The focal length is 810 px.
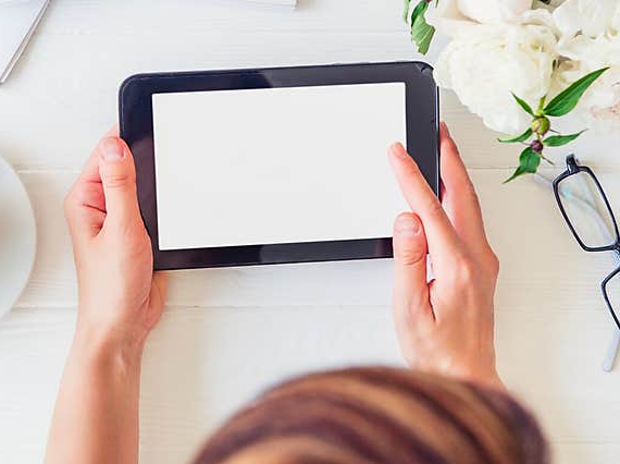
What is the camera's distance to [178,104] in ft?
1.97

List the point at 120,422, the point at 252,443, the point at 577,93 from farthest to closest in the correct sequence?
the point at 120,422
the point at 577,93
the point at 252,443

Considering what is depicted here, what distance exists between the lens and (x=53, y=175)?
63 centimetres

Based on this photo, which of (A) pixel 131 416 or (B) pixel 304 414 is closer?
(B) pixel 304 414

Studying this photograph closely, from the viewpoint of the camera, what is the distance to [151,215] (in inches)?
23.8

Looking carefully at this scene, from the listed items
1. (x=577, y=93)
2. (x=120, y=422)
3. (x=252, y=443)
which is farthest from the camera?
(x=120, y=422)

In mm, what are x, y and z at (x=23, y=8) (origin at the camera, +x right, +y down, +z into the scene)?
(-221, -173, 608)

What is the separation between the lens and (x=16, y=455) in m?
0.61

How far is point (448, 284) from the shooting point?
0.62 metres

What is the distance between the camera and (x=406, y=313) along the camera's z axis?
2.07ft

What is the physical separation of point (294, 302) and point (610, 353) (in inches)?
10.2

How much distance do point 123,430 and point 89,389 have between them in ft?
0.13

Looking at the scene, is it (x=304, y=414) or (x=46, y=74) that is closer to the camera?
(x=304, y=414)

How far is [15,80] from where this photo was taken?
62 cm

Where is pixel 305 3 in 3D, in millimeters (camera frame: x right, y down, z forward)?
(-4, -184, 647)

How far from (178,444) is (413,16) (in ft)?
1.21

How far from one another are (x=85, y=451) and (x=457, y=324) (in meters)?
0.29

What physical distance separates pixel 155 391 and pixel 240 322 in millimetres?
86

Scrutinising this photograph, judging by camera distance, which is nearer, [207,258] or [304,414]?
[304,414]

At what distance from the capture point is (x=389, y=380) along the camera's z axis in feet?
0.87

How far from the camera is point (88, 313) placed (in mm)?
607

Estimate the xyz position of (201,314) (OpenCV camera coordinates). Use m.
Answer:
(-0.09, 0.07, 0.64)

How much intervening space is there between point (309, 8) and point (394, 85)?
0.10 meters
